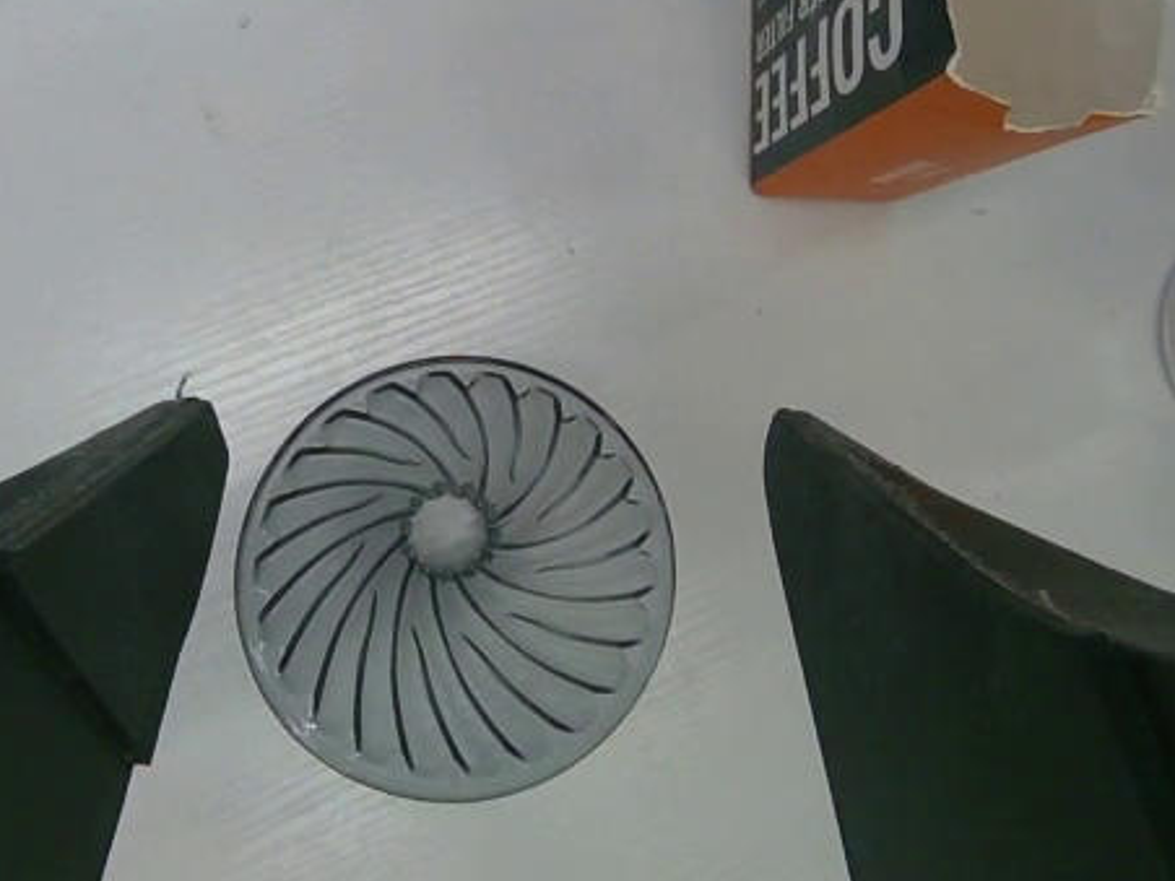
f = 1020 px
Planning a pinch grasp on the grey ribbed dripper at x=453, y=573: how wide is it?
Approx. 4.3 inches

